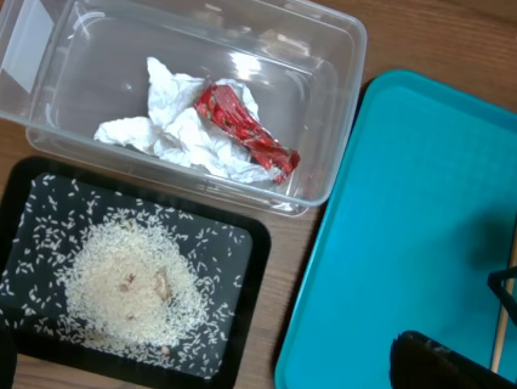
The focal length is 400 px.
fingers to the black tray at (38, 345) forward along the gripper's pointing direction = 9.1 in
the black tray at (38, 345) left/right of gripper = left
